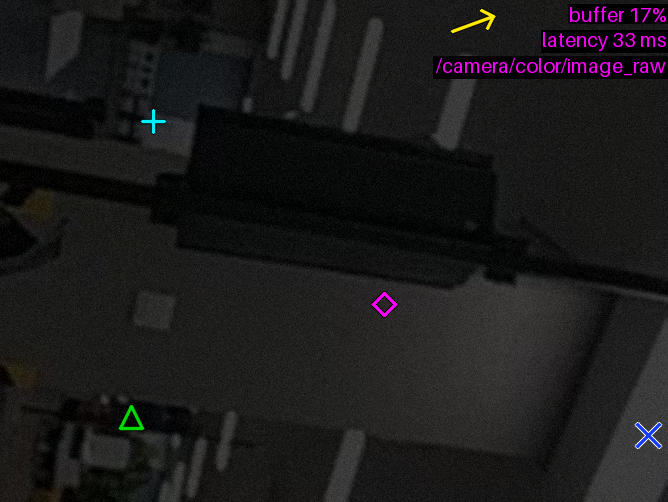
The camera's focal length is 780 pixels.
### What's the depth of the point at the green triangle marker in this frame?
8.46 m.

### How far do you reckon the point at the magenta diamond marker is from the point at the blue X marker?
0.87 m.

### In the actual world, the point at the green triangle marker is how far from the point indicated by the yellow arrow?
6.06 m.

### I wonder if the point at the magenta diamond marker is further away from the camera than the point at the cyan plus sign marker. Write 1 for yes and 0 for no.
0

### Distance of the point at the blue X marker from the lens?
2.44 m.

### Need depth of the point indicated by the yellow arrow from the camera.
4.25 m.

